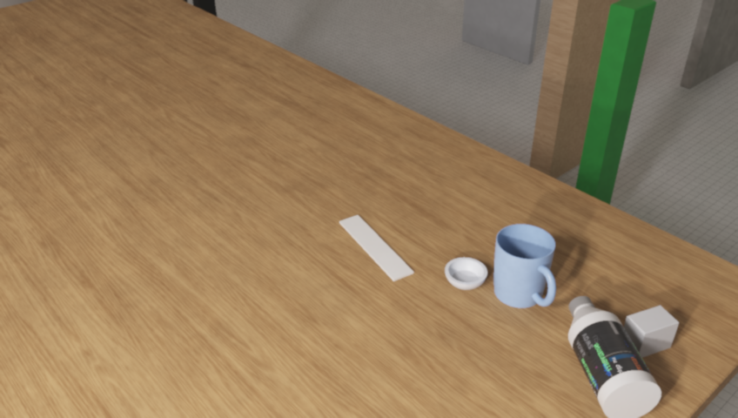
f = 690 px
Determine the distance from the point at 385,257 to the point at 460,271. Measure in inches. roughly 4 inches
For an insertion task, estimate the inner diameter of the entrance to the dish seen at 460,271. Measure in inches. roughly 2 inches
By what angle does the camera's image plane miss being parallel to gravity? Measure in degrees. roughly 35 degrees
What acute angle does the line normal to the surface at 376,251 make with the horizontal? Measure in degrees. roughly 90 degrees
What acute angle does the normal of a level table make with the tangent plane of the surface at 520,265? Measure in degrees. roughly 1 degree
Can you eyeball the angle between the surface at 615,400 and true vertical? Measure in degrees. roughly 0 degrees
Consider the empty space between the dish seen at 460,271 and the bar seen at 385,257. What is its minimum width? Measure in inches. roughly 2 inches
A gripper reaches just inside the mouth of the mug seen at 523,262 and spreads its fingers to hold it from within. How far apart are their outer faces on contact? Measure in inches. roughly 3 inches
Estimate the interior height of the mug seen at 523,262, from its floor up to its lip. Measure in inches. roughly 3 inches
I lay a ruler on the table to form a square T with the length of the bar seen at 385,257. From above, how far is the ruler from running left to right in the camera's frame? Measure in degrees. roughly 30 degrees
